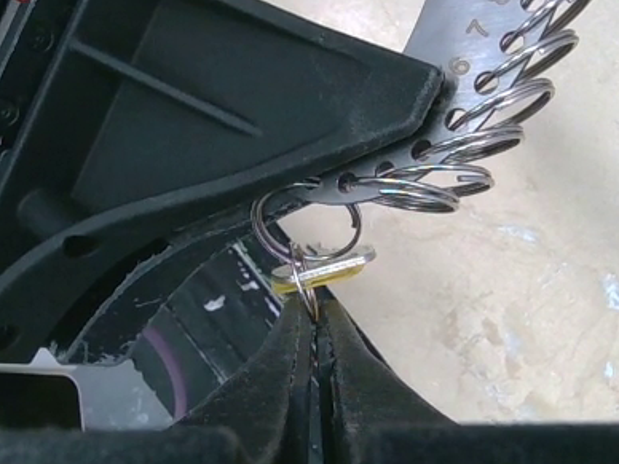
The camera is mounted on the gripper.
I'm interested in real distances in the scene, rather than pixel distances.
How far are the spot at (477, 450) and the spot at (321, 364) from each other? 69 mm
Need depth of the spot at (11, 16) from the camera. 138 mm
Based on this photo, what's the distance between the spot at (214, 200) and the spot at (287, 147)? 19 mm
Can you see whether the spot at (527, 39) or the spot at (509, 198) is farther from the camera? the spot at (509, 198)
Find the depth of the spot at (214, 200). 129 mm
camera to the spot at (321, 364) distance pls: 101 mm
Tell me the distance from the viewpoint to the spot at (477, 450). 33 mm
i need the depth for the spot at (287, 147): 122 mm
